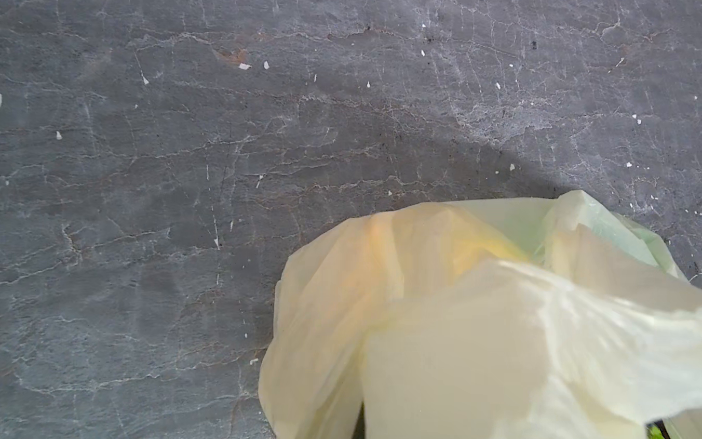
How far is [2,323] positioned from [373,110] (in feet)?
0.771

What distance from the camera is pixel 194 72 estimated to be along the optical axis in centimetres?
23.6

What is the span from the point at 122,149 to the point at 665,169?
46.4 centimetres

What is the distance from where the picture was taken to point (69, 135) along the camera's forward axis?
0.214m

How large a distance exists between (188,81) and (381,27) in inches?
5.77

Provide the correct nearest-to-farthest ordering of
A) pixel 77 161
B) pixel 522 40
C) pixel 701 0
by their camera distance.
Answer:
pixel 77 161
pixel 522 40
pixel 701 0

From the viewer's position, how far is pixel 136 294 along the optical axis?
8.10 inches

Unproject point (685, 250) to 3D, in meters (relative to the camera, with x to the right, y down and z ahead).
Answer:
(0.326, 0.028, 0.307)

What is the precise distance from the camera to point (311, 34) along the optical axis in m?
0.260

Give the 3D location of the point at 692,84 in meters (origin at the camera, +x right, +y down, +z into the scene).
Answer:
(0.391, -0.144, 0.358)

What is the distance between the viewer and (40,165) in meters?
0.208

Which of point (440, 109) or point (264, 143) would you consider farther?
point (440, 109)

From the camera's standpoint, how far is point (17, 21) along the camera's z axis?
220 mm

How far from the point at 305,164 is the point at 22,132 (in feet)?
0.495

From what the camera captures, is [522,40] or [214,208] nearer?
[214,208]

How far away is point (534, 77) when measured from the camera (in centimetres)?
30.2

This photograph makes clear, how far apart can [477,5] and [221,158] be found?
0.253 meters

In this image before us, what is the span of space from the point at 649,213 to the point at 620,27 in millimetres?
193

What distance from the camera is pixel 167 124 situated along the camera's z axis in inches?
8.93

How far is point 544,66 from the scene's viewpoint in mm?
308

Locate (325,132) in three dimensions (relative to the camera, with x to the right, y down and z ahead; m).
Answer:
(-0.016, -0.057, 0.248)

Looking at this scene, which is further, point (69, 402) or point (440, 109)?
point (440, 109)

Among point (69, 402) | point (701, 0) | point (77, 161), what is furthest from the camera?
point (701, 0)
